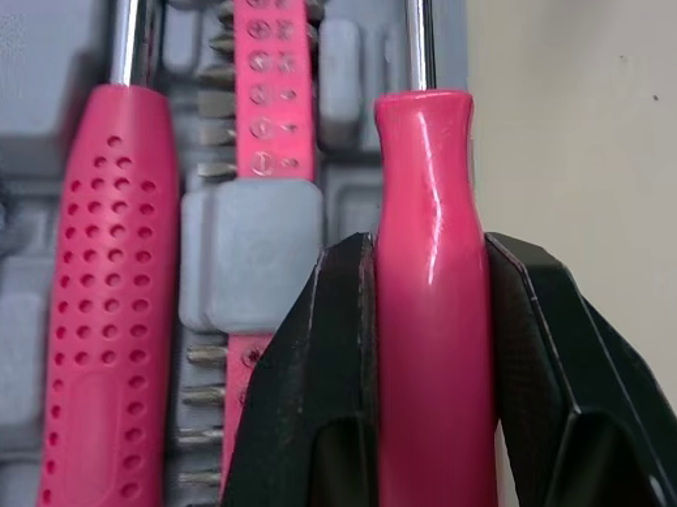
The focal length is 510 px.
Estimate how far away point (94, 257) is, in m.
0.090
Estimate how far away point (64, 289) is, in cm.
8.8
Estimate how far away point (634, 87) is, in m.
0.139
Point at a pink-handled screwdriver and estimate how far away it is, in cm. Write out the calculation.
Position in the image: (427, 153)
Edge pixels: (375, 245), (484, 242)
Apparent size = √((484 − 375)² + (245 − 242)²) = 109 px
True size ≈ 1.9 cm
Depth = focal length × true size ÷ apparent size = 510 × 1.9 ÷ 109 = 8.9 cm
